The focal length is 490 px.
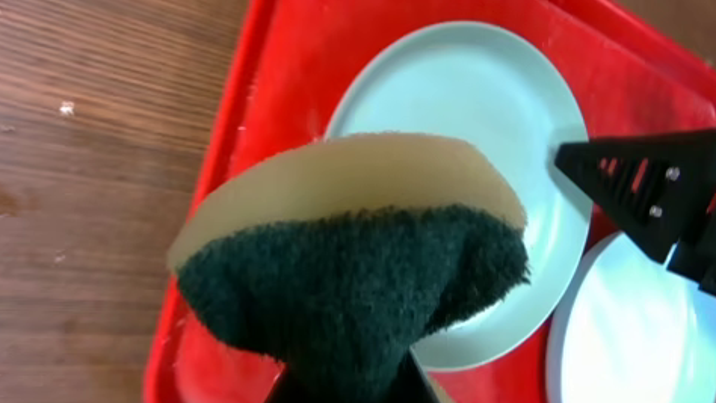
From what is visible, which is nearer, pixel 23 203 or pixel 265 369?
pixel 23 203

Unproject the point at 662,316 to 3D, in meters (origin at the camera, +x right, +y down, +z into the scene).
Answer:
(0.234, 0.088, 0.380)

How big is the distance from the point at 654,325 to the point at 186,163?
14.18 inches

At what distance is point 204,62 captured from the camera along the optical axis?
0.215 m

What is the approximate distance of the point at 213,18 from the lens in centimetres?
21.5

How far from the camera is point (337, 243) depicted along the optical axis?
6.3 cm

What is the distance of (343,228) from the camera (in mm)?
62

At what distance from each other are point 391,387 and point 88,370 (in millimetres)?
188

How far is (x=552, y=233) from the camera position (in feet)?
1.031

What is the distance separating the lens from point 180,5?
0.208 meters

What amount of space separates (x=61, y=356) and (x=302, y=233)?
0.628 feet

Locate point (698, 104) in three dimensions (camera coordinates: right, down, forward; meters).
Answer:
(0.266, -0.076, 0.377)

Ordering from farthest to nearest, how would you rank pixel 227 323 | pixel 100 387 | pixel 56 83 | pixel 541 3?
pixel 541 3
pixel 100 387
pixel 56 83
pixel 227 323

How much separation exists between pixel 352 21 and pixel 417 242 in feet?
0.665

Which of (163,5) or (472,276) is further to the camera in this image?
(163,5)

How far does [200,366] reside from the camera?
0.746ft

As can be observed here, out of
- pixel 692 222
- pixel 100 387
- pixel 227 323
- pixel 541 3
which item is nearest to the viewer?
pixel 227 323

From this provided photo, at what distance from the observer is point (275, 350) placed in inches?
2.79

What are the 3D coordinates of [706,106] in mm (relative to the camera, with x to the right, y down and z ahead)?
(275, -75, 381)

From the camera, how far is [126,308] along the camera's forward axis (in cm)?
21.2

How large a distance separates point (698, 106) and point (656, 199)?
0.178 metres

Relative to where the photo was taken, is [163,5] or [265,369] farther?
[265,369]
